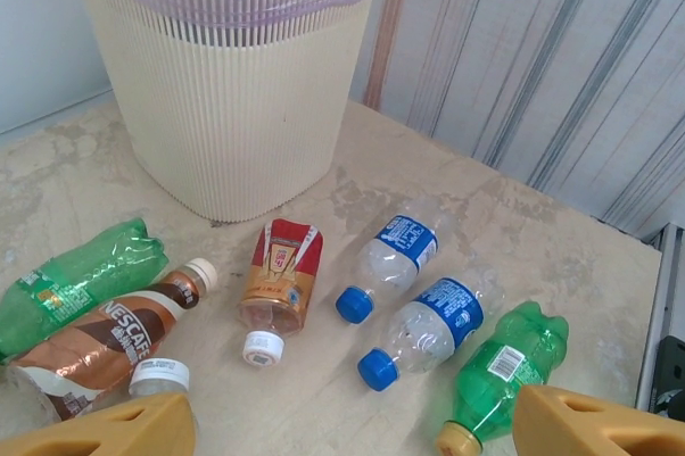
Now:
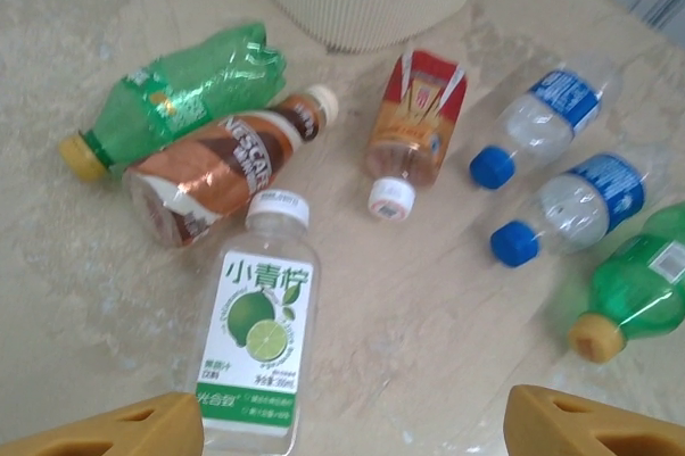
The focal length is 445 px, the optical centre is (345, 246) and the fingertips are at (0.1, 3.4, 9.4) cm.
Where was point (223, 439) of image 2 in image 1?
out of view
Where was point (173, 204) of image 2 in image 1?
[51, 388]
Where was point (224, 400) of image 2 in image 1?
out of view
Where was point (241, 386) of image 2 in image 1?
out of view
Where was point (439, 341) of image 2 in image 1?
out of view
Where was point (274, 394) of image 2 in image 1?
out of view
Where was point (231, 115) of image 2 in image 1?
[112, 299]
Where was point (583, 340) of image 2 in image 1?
[445, 449]
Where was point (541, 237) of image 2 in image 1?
[396, 360]
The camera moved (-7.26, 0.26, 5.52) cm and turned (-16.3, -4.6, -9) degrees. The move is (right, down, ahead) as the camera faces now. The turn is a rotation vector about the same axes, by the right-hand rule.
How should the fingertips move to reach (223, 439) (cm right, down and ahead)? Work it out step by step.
In image 1: out of view, so can't triangulate
Depth ≈ 22.9 cm
Right of the camera = (x - centre x) * depth / focal length = (223 - 345) * 22.9 / 445 = -6.3 cm
Down from the camera = (y - centre y) * depth / focal length = (439 - 246) * 22.9 / 445 = 9.9 cm
Offset = (right, down, depth) - fingertips = (-6.3, 9.9, 22.9) - (0.1, 3.4, 9.4) = (-6.4, 6.5, 13.5) cm
Would the fingertips close on that exact spot? no
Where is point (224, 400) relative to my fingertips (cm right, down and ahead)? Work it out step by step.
In image 1: out of view, so can't triangulate
Depth ≈ 23.0 cm
Right of the camera = (x - centre x) * depth / focal length = (224 - 345) * 23.0 / 445 = -6.3 cm
Down from the camera = (y - centre y) * depth / focal length = (400 - 246) * 23.0 / 445 = 8.0 cm
Offset = (right, down, depth) - fingertips = (-6.3, 8.0, 23.0) - (0.1, 3.4, 9.4) = (-6.4, 4.6, 13.6) cm
Would the fingertips close on that exact spot? no
